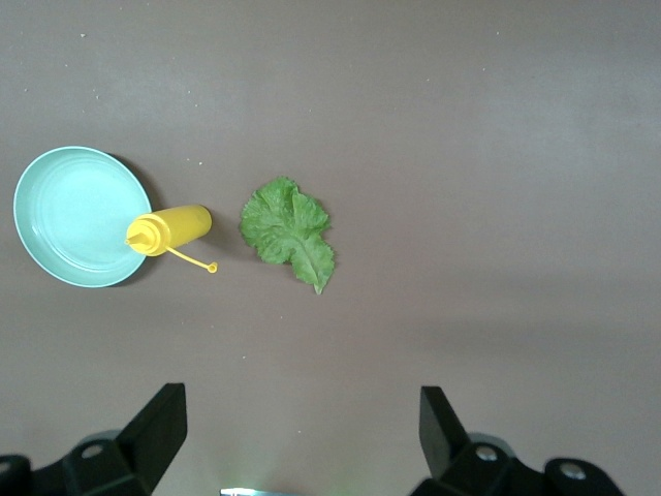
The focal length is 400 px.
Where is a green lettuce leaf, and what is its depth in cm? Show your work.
Position in the image: (283, 221)
Opposite edges: (248, 202), (333, 255)
Size in pixels = sqrt((333 - 248)^2 + (255 - 202)^2) = 100 px
Real size: about 14.0 cm
Distance = focal length * real size / size in pixels = 400 * 14.0 / 100 = 56.0 cm
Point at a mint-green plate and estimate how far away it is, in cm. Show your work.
Position in the image: (79, 198)
Opposite edges: (73, 284), (88, 148)
Size in pixels = sqrt((88 - 73)^2 + (284 - 148)^2) = 137 px
Real size: about 19.8 cm
Distance = focal length * real size / size in pixels = 400 * 19.8 / 137 = 57.8 cm
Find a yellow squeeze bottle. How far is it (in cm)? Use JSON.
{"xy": [155, 233], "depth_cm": 42.8}
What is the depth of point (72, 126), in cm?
55.4
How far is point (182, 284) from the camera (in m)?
0.594
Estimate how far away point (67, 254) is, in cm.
58.5
